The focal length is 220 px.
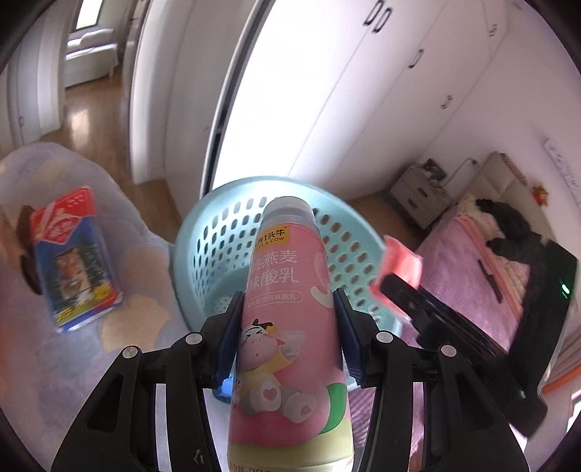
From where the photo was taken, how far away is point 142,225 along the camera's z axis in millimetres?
162

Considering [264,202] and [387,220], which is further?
[387,220]

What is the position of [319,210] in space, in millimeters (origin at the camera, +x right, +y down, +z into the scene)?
(43, -44, 328)

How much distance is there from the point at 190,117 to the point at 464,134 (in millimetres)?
2103

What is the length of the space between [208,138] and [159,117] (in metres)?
0.563

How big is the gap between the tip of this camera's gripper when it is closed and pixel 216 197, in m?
0.153

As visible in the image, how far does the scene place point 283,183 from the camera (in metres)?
0.296

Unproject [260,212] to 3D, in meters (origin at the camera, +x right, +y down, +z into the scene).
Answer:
(-0.042, -0.040, 0.319)

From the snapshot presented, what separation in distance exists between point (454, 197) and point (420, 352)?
2166 mm

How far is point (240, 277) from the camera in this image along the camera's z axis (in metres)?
0.410

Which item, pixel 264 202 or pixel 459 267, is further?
pixel 459 267

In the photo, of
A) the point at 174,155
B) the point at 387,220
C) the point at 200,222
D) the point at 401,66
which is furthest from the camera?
the point at 387,220

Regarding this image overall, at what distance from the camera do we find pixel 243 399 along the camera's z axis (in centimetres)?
6.8

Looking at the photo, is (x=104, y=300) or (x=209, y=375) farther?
(x=104, y=300)

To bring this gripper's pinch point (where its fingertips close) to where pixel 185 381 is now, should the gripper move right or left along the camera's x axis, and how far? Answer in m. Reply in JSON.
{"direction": "left", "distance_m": 0.032}

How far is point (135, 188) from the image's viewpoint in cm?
100.3

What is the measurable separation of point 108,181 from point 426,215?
2.008 m

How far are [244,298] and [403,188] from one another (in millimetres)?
1986

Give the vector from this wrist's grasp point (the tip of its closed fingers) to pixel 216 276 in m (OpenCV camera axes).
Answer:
(-0.123, 0.028, 0.230)

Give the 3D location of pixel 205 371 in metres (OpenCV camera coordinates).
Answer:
(-0.029, 0.045, 0.063)

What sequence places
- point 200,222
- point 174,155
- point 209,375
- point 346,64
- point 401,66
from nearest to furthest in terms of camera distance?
point 209,375 → point 200,222 → point 346,64 → point 401,66 → point 174,155

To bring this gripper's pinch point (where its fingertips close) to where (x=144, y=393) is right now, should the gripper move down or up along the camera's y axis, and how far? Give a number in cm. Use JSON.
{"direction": "down", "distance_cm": 1.8}

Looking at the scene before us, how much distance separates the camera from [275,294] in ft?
0.313

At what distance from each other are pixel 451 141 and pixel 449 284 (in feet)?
5.349

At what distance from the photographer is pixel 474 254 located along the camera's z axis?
0.936 metres

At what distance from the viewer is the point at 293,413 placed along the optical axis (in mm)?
60

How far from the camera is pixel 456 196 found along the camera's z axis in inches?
63.07
